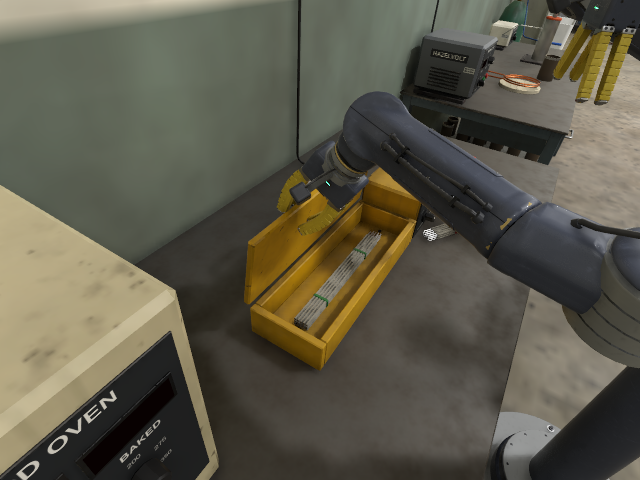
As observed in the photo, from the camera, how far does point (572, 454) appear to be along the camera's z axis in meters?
1.071

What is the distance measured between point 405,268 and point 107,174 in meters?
0.675

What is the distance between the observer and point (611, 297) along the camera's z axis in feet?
1.037

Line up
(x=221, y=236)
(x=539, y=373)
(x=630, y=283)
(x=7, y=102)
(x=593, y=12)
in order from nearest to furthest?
(x=630, y=283) < (x=7, y=102) < (x=593, y=12) < (x=221, y=236) < (x=539, y=373)

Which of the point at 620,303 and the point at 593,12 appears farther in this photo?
the point at 593,12

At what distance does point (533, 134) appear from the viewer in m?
1.759

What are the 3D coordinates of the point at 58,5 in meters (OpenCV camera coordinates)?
(-0.386, -0.347, 0.561)

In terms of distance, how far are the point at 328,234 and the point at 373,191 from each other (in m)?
0.188

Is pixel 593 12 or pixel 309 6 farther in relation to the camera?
pixel 309 6

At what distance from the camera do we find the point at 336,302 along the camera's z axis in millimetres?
805

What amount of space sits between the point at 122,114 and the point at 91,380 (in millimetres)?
586

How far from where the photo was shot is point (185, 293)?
817 millimetres

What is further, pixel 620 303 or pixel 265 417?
pixel 265 417

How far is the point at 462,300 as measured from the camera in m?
0.854

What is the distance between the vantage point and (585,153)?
3.599m

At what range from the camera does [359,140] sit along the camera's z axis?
501 mm

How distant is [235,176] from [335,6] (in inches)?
24.52

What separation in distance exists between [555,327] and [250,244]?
6.266 ft

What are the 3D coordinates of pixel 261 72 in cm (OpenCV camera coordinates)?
(-15.4, -44.1, 99.9)

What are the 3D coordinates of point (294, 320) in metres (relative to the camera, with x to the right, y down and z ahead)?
(-0.050, 0.158, 0.747)

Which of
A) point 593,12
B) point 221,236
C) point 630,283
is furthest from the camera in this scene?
point 221,236

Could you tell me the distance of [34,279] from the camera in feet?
1.055

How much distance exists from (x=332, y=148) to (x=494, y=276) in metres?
0.586
